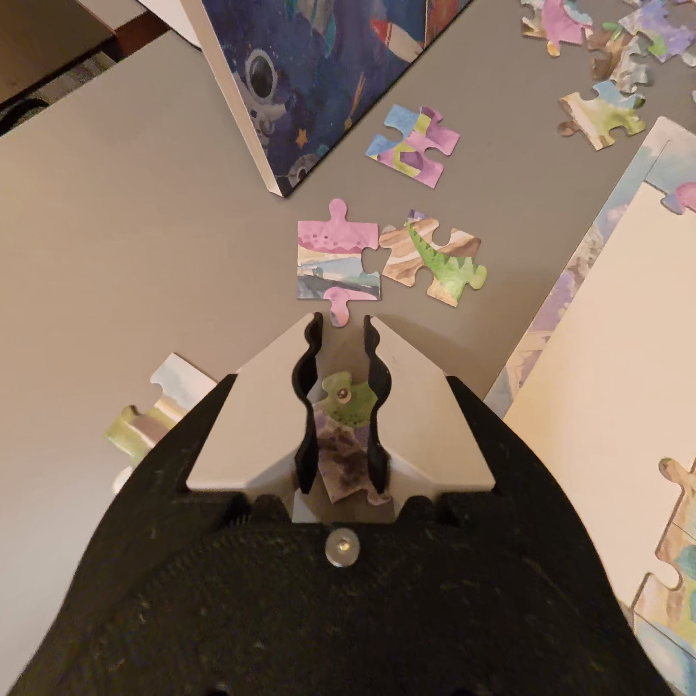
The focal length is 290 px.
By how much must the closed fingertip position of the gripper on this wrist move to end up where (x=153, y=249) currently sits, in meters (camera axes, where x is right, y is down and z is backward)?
(-0.103, -0.038, -0.002)

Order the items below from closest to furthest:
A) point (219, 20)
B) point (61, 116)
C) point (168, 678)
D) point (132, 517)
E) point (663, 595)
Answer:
point (168, 678) < point (132, 517) < point (219, 20) < point (663, 595) < point (61, 116)

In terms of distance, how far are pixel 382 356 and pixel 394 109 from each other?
0.581 feet

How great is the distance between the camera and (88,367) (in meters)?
0.139

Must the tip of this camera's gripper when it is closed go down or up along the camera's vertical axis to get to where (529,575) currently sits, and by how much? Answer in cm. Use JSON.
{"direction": "down", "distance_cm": 5.1}

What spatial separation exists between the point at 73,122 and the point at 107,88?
2.9cm

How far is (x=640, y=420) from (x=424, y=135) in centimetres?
20.6

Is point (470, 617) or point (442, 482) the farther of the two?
point (442, 482)

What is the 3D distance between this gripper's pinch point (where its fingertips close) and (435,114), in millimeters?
153

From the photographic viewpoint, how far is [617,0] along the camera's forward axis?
8.92 inches

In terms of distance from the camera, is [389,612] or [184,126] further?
[184,126]

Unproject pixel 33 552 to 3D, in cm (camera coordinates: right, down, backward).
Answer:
(-13.1, 8.5, -12.2)

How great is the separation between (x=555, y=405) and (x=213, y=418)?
6.50 inches

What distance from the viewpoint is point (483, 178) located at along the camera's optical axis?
18.2 centimetres

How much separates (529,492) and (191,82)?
261 millimetres

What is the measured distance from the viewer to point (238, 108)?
0.125 meters

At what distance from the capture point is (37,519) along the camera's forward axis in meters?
0.124

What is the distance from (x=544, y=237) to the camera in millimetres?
176

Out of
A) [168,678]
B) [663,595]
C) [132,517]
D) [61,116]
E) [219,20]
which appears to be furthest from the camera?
[61,116]

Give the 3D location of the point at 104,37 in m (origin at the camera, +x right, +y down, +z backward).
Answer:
(-0.149, -0.190, -0.179)

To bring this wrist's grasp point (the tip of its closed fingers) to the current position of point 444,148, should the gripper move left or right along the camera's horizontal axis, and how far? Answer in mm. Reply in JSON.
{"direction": "right", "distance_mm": 61}

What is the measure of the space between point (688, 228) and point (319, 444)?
265mm

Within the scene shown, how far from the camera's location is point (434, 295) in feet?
0.533

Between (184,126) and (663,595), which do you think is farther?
(184,126)

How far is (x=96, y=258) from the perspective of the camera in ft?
0.493

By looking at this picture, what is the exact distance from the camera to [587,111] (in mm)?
200

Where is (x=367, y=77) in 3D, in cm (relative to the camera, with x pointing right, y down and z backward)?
(1.1, -15.6, -16.8)
